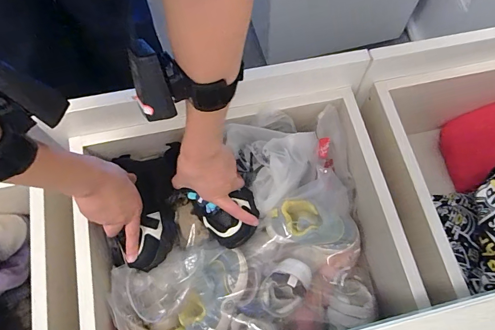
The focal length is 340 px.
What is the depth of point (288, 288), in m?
0.477
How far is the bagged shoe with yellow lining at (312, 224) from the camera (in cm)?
52.0
